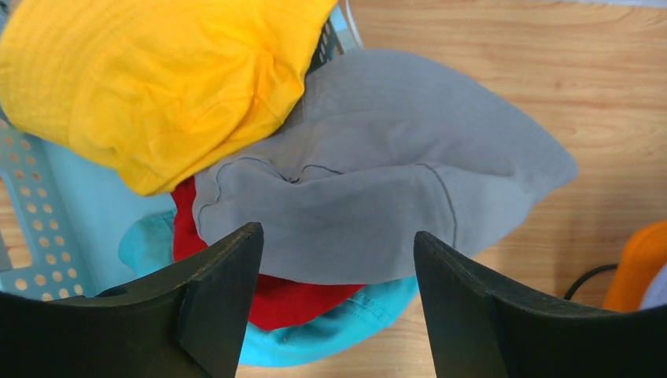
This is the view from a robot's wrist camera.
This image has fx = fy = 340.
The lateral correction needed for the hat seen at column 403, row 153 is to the right.
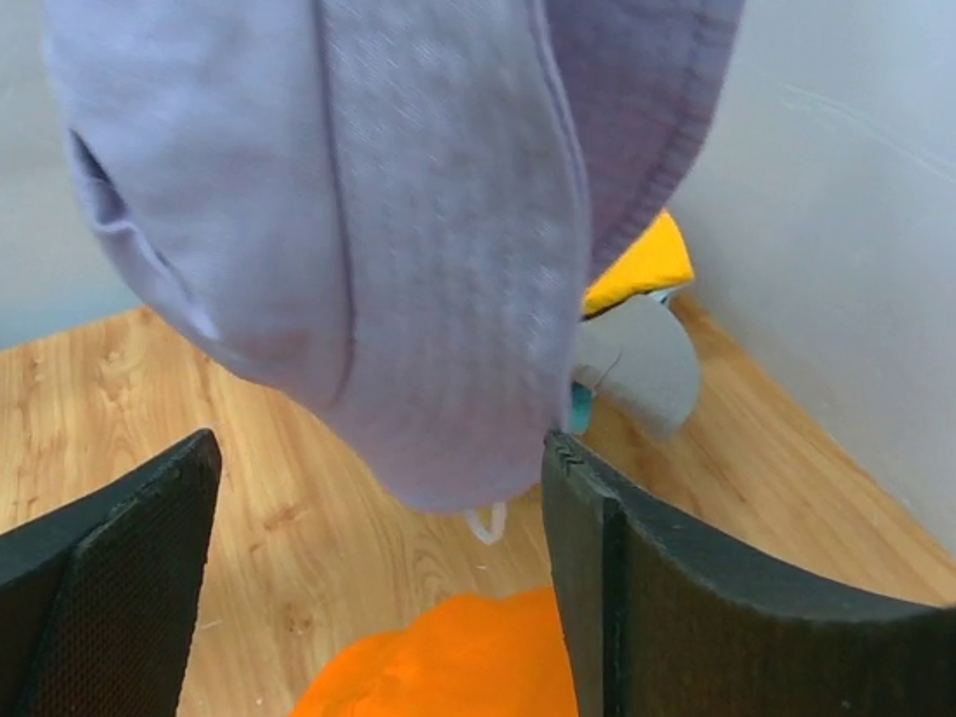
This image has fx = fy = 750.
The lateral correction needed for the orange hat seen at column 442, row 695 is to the right.
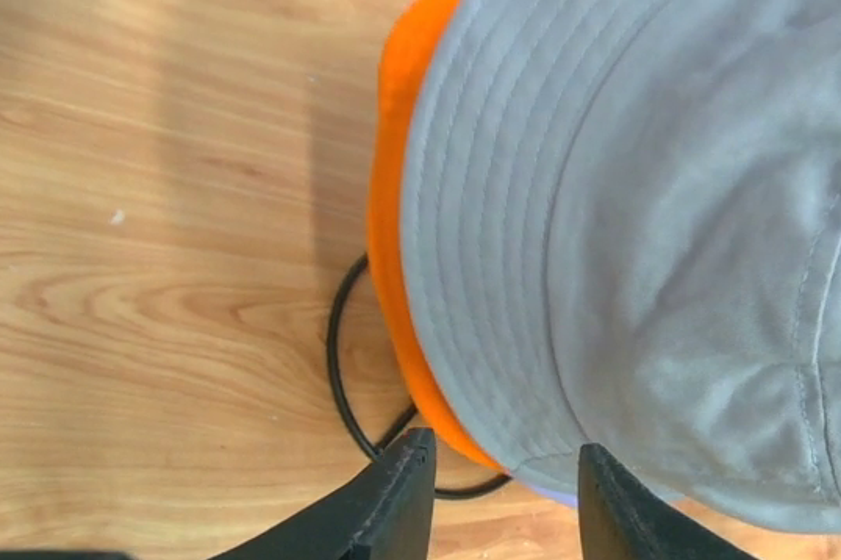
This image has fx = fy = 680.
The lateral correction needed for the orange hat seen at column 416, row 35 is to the left.
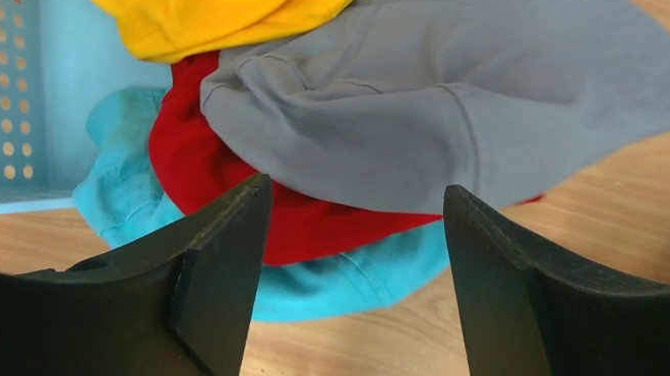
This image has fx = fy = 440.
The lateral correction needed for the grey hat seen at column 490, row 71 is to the right.
